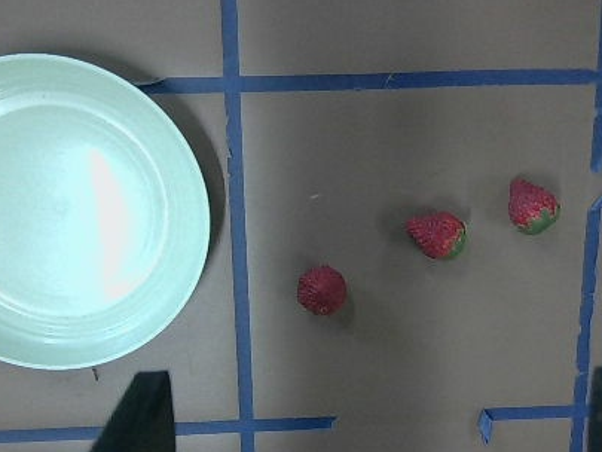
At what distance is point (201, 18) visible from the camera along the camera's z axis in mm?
427

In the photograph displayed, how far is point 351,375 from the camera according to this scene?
487 mm

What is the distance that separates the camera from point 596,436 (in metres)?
0.141

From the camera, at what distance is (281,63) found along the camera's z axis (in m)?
0.434

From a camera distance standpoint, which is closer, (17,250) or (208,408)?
(17,250)

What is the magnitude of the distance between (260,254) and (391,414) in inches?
5.88

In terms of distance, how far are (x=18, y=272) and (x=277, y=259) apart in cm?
16.7

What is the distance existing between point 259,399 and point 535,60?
0.293 meters

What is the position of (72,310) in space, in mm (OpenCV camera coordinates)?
(-150, 55, 464)

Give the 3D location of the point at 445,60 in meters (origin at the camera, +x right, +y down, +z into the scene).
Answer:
(0.091, -0.105, 0.435)

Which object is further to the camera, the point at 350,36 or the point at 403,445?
the point at 403,445

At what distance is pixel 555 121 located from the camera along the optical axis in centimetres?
44.5

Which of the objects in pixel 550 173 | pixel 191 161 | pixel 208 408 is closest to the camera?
pixel 191 161

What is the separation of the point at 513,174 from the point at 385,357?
0.501 feet

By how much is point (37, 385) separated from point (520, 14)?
40.4cm

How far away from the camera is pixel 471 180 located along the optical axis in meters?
0.454

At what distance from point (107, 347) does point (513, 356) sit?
27.6 centimetres

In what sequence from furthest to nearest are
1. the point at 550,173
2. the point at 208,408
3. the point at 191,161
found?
the point at 208,408 → the point at 550,173 → the point at 191,161

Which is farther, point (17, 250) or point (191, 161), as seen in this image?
point (17, 250)

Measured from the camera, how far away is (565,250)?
1.530ft

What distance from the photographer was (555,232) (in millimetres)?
463

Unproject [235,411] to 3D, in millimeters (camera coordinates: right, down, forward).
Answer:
(-46, 130, 492)

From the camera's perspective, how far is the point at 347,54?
43.3 cm
